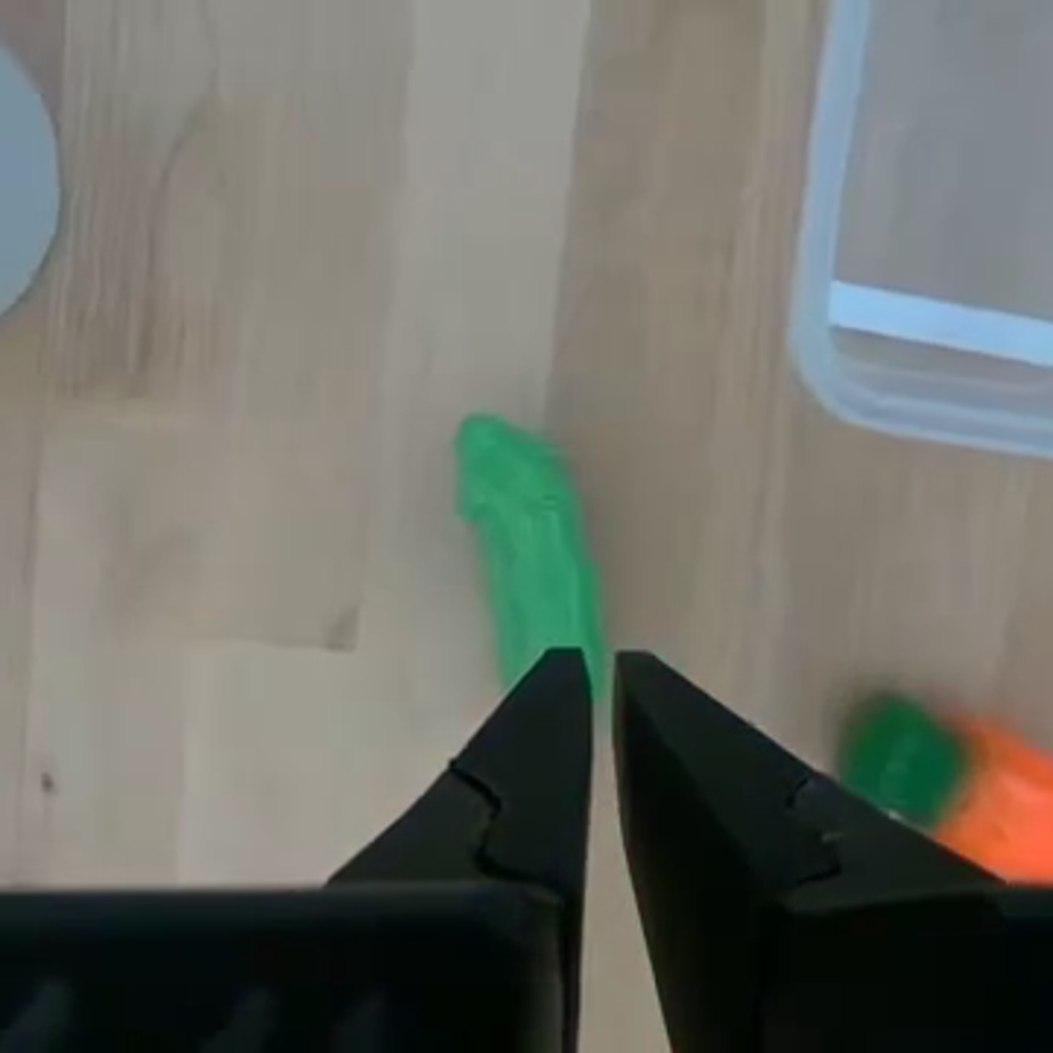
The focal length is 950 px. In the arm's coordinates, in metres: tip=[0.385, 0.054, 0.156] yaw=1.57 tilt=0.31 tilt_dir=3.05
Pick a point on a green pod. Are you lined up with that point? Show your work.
Green pod: at (530, 563)
Spot straight below the gripper: (546, 582)
Error right in the image ≈ -0.005 m
Error up in the image ≈ 0.005 m
Image right, in the arm's axes = (cos(yaw), sin(yaw)) = (cos(1.57), sin(1.57)) = (0.001, 1.000)
Image up, in the arm's axes = (-sin(yaw), cos(yaw)) = (-1.000, 0.001)
Move = error right * image right + error up * image up = -0.005 * (0.001, 1.000) + 0.005 * (-1.000, 0.001) = (-0.005, -0.005) m
New position = tip + move = (0.385, 0.054) + (-0.005, -0.005) = (0.380, 0.049) m
Length of the move = sqrt((-0.005)^2 + (-0.005)^2) = 0.007 m
Lined up (within 0.02 m)? 0.007 < 0.02, so yes
